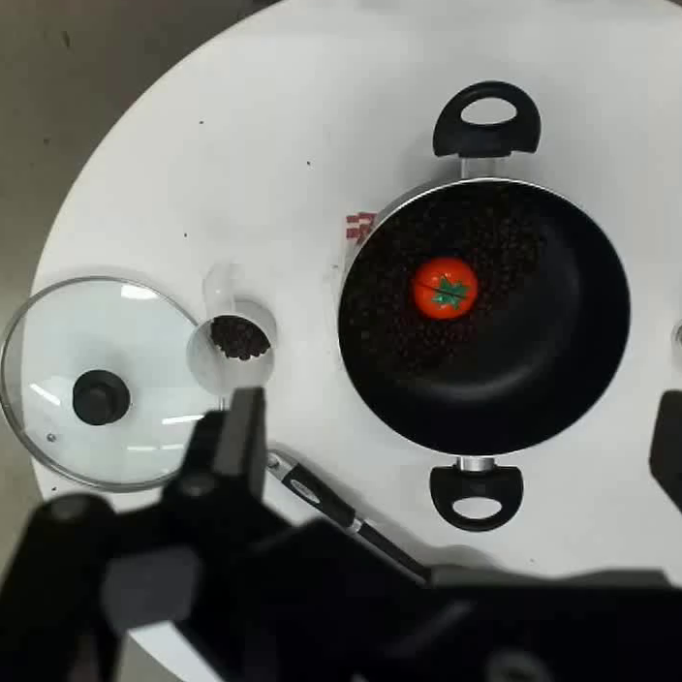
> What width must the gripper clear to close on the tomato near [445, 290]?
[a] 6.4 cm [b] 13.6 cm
[a]
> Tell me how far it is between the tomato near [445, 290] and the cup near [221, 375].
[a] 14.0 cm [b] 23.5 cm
[b]
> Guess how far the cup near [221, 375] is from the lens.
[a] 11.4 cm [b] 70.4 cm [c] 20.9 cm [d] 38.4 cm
[b]
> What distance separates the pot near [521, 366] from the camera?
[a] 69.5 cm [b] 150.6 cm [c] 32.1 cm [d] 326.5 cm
[a]
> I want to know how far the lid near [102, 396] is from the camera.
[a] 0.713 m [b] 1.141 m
[a]
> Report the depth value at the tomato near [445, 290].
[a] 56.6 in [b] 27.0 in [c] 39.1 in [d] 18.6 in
[b]
